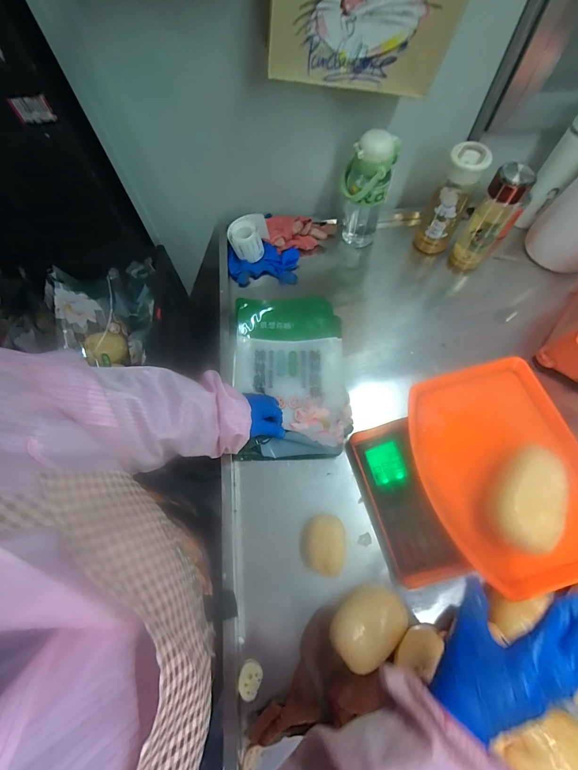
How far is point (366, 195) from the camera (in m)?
0.644
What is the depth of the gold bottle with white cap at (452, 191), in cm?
67.1
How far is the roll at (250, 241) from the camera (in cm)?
73.2
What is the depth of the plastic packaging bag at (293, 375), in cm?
62.1
